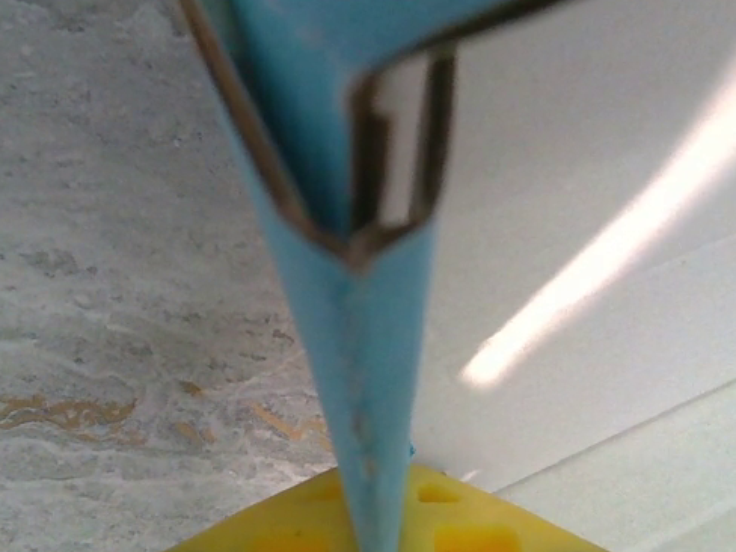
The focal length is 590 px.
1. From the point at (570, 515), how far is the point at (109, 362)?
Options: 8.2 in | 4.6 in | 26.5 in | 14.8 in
4.6 in
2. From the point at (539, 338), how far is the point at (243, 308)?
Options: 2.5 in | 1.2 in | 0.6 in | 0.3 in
2.5 in
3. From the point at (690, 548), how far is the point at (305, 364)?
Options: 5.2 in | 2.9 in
5.2 in
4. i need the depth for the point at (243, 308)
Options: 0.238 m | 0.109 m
0.109 m
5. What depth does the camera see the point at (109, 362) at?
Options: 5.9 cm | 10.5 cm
10.5 cm
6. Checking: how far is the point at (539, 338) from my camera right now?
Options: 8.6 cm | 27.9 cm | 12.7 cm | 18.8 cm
12.7 cm
